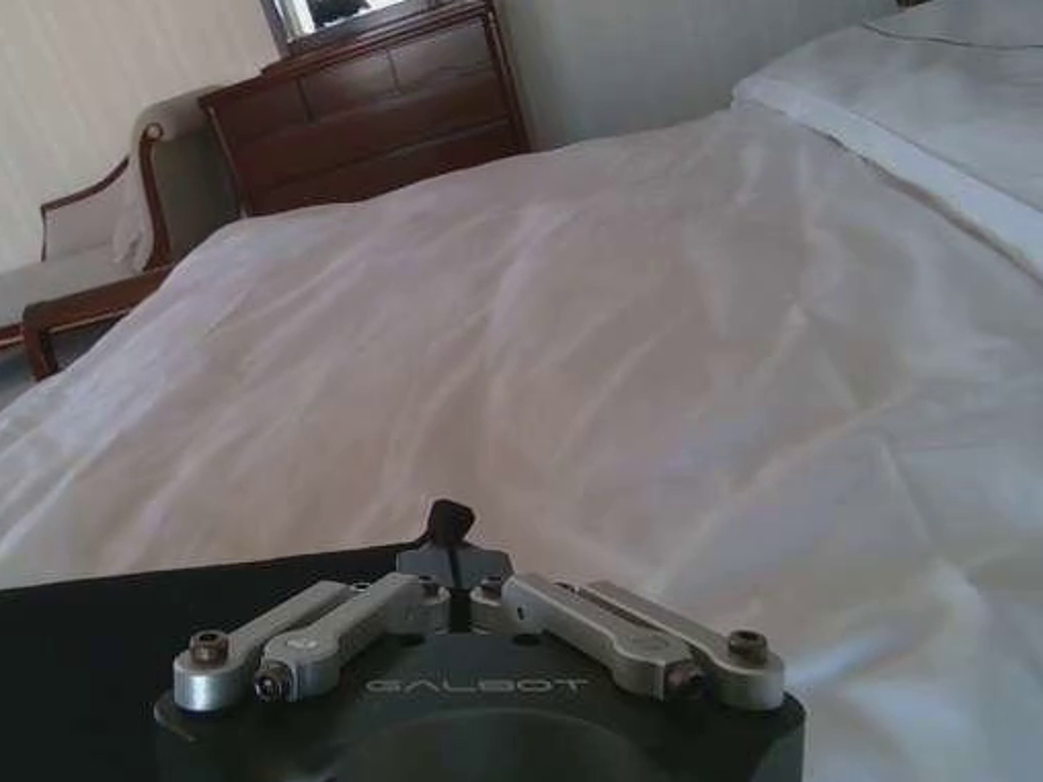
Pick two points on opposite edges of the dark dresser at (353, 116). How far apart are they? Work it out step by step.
True span ≈ 110.7 cm
Edges: (226, 154), (510, 71)
Span in pixels = √((510 - 226)² + (154 - 71)²) = 296 px
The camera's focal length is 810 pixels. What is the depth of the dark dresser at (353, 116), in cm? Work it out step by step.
Depth = focal length × true span / span in pixels = 810 × 110.7 / 296 = 302.9 cm
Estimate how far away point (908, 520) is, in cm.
40.0
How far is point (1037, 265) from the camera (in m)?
0.554
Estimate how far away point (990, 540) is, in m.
0.370
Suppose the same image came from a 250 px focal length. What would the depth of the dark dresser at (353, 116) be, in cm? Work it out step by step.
Depth = focal length × true span / span in pixels = 250 × 110.7 / 296 = 93.5 cm
